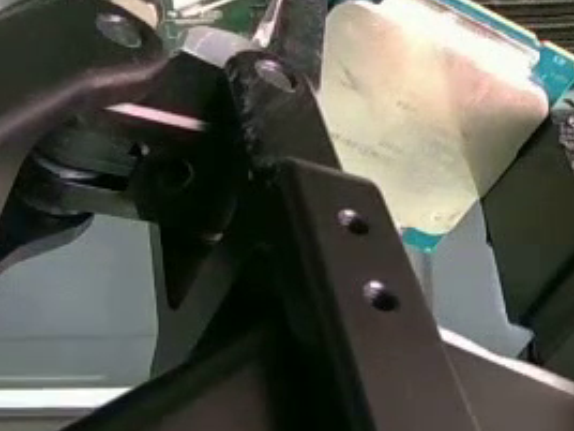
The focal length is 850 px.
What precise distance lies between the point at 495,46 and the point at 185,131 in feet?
0.188

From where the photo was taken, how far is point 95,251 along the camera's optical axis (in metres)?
0.275

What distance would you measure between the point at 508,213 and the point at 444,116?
20 mm

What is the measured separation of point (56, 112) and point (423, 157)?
7.6cm

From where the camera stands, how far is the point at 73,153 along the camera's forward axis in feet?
0.353

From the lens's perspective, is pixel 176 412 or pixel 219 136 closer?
pixel 176 412

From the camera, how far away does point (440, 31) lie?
13.5 cm

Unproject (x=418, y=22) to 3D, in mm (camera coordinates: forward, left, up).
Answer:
(135, -22, 31)

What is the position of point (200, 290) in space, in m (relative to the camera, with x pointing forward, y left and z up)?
(0.105, 0.010, -0.009)

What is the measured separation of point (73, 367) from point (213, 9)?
14.6cm

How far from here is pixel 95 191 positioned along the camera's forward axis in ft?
0.362

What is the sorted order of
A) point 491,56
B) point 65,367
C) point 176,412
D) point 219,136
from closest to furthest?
point 176,412
point 219,136
point 491,56
point 65,367

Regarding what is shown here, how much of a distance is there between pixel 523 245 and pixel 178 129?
2.38 inches

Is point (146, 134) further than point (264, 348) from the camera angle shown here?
Yes

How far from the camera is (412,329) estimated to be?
0.078m

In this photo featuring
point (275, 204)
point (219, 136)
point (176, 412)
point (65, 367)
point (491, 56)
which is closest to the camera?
point (176, 412)

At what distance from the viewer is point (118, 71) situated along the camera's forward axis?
3.95 inches

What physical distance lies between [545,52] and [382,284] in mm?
75

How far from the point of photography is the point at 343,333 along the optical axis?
0.074 meters

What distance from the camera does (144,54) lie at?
10.4 cm

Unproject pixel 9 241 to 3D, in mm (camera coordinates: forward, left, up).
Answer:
(107, 34, -3)

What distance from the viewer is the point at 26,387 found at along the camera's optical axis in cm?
22.7
